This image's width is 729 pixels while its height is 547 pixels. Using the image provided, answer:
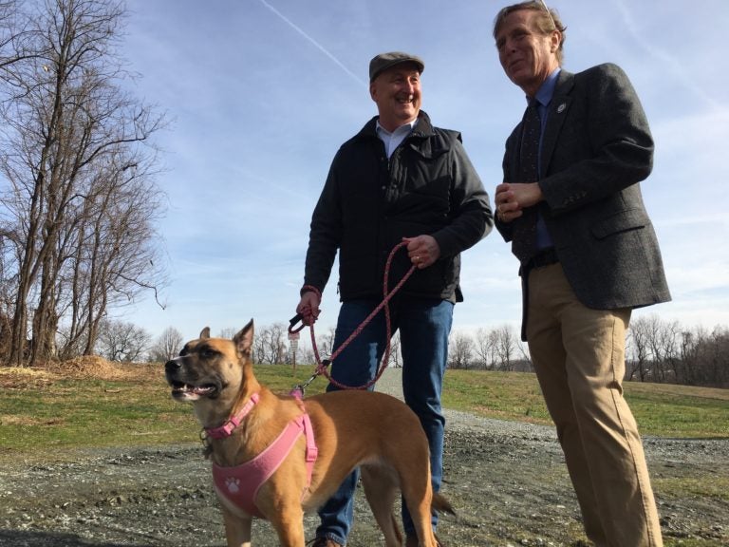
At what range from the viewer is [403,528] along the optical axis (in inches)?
175

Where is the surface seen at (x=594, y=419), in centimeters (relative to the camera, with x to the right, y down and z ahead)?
(120, 76, 292)

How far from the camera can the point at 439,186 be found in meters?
4.47

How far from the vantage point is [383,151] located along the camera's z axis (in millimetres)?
4637

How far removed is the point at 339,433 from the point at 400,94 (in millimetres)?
2686

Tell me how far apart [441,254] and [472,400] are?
74.0ft

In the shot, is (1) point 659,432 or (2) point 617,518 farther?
(1) point 659,432

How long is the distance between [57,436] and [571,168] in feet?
35.4

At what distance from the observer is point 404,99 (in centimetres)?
455

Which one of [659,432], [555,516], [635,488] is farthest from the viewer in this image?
[659,432]

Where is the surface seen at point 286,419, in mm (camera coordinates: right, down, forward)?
(-527, 981, 3764)

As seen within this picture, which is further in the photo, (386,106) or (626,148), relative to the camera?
(386,106)

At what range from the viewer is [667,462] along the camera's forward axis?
9.47 meters

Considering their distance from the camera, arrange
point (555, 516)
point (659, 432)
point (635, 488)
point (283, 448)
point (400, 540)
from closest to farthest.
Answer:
point (635, 488), point (283, 448), point (400, 540), point (555, 516), point (659, 432)

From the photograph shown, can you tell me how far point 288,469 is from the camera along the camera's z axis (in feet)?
11.6

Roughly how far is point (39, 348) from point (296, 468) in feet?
77.7

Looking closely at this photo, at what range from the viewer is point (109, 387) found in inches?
742

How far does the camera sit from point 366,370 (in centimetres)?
455

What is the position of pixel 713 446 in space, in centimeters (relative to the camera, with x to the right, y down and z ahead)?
(814, 404, 1305)

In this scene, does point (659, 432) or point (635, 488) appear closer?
point (635, 488)

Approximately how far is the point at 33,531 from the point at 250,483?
90.3 inches

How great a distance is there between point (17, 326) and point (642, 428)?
23808mm

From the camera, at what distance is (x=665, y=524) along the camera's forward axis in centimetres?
485
